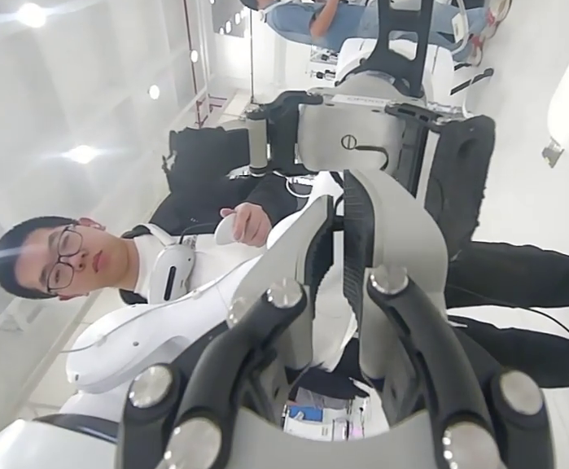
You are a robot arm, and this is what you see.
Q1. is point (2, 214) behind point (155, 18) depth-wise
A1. no

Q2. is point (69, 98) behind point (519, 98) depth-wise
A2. yes

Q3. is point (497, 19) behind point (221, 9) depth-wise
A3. no

